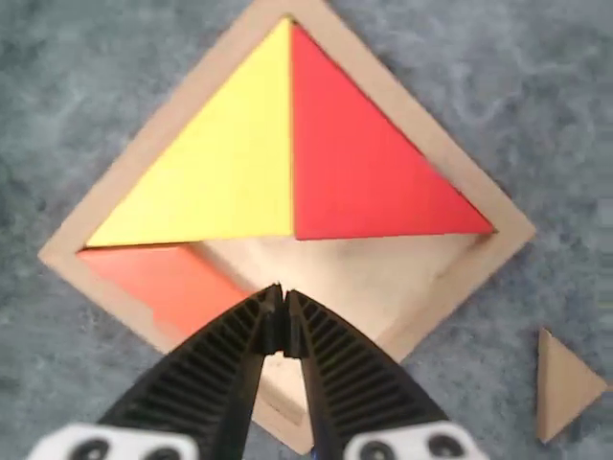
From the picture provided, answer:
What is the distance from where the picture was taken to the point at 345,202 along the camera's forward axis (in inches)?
5.73

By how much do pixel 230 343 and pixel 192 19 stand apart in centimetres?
10.0

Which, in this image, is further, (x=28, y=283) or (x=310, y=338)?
(x=28, y=283)

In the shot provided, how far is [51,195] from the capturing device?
14.7 centimetres

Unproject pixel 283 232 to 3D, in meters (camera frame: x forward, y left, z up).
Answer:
(0.147, 0.006, -0.002)

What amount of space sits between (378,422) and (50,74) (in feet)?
0.46

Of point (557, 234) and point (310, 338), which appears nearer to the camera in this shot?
point (310, 338)

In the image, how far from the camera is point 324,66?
0.14 metres

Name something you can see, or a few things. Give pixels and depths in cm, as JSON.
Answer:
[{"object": "wooden tray", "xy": [511, 232], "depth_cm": 15.2}, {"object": "small triangle", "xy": [566, 383], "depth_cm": 16.6}, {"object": "carpet", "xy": [536, 86], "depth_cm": 14.8}]

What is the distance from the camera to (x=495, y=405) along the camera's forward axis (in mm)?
176

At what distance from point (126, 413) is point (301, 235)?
0.264 ft

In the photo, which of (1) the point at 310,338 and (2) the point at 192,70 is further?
(2) the point at 192,70

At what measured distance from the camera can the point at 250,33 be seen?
0.431ft

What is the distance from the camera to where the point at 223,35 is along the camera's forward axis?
138mm

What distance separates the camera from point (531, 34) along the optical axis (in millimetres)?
144

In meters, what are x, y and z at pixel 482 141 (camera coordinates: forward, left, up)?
(0.152, -0.063, 0.029)

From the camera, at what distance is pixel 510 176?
0.15 m
